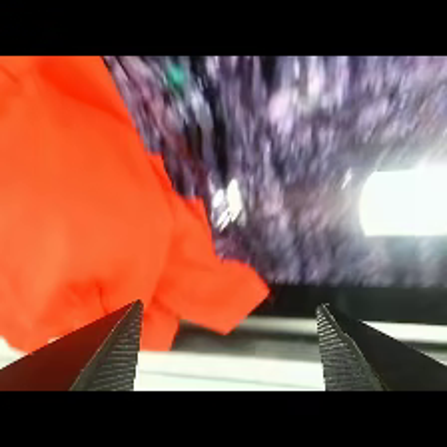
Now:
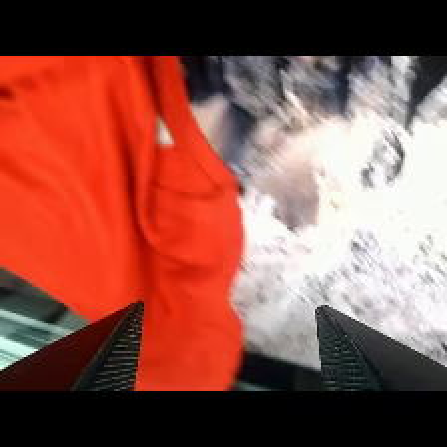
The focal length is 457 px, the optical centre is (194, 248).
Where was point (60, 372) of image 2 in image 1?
on the gripper
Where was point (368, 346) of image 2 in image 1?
on the gripper
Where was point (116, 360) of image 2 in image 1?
on the gripper
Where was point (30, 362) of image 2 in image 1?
on the gripper
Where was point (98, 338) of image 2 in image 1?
on the gripper
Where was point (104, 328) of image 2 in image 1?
on the gripper
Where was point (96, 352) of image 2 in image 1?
on the gripper
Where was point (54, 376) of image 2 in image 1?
on the gripper
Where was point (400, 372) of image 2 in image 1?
on the gripper
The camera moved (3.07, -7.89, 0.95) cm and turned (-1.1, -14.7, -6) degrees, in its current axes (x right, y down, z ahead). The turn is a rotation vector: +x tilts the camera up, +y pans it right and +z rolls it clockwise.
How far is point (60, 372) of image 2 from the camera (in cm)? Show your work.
In image 1: it moves with the camera, so can't triangulate
Estimated depth ≈ 10.8 cm
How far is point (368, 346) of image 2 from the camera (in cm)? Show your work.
In image 1: it moves with the camera, so can't triangulate
Estimated depth ≈ 12.6 cm
